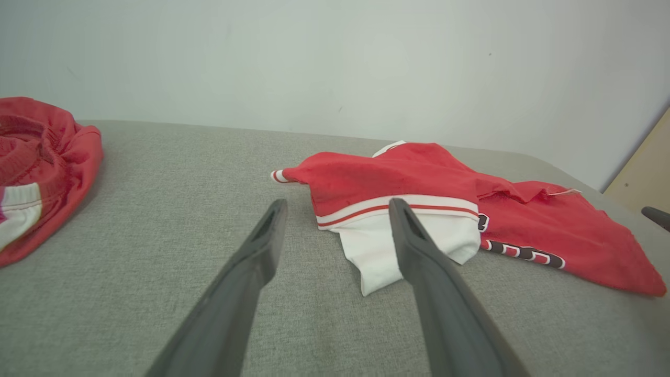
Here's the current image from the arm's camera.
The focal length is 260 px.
Would you say point x=503, y=141 or point x=210, y=107 is farther from the camera? Reply in plain English.
It would be point x=503, y=141.
Let me know the depth of point x=303, y=140. Answer in inches. Reply in plain English.
The camera is 15.6 inches from point x=303, y=140.
Say the depth of point x=612, y=137. Answer in inches. Reply in plain English.
About 36.1 inches from the camera.
Point x=411, y=106 — depth, in inches? Reply in plain English.
Its depth is about 26.9 inches.
Guess how far point x=530, y=107 is from the lens. Answer in inches. Reply in plain English.
I'd estimate 30.1 inches.
From the camera, how far is point x=555, y=27, in inches? Reply in plain English.
Looks like 25.7 inches.
